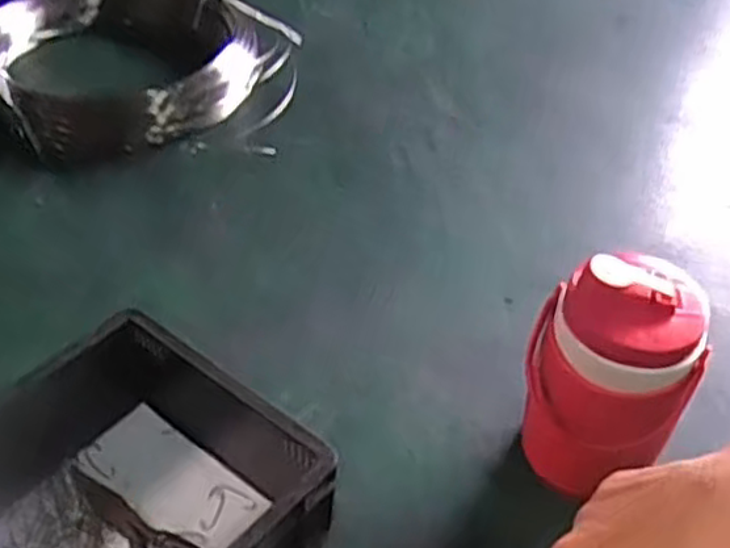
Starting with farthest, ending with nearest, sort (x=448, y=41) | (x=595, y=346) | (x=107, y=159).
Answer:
(x=448, y=41) > (x=107, y=159) > (x=595, y=346)

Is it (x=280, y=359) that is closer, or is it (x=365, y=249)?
(x=280, y=359)

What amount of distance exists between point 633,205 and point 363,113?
0.397 metres

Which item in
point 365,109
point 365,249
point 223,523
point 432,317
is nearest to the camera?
point 223,523

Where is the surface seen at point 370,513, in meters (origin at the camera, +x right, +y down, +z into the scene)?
(0.005, 0.210, 0.739)

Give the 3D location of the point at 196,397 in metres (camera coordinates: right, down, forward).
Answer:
(-0.151, 0.110, 0.753)

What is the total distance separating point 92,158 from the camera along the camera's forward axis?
3.603 ft

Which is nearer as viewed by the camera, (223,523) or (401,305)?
(223,523)

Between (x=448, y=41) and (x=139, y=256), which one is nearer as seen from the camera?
(x=139, y=256)

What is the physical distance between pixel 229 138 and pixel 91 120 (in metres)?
0.181

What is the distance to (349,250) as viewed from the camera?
964 millimetres

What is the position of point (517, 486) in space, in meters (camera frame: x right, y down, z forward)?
(0.141, 0.196, 0.775)

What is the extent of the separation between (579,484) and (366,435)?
198mm

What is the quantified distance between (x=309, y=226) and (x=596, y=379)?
1.401 feet

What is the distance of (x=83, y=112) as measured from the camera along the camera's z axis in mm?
1117

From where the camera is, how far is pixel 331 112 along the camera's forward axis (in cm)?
120.5

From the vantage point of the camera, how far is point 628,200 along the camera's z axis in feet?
3.683

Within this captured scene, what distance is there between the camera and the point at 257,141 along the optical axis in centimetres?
113.0

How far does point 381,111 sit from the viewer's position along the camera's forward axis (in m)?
1.243

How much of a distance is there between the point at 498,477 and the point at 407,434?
9.3 centimetres

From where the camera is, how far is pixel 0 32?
1.159 m

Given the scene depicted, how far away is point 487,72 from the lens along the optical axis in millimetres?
1441

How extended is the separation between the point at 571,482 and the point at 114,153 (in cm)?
72.0
